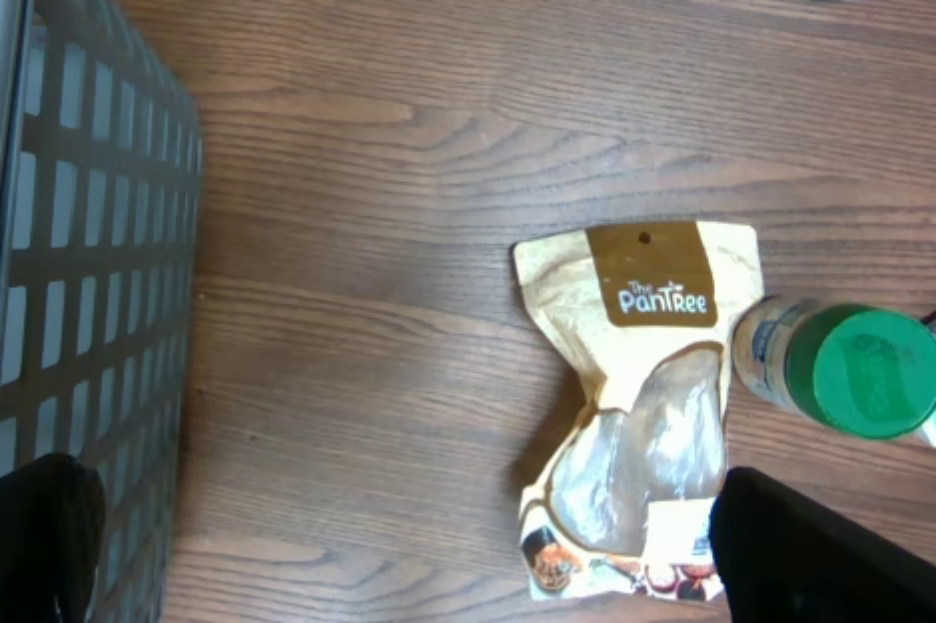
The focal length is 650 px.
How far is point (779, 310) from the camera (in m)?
0.362
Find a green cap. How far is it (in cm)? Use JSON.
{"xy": [863, 356], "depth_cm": 32.0}
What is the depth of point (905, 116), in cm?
40.1
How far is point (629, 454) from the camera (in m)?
0.361
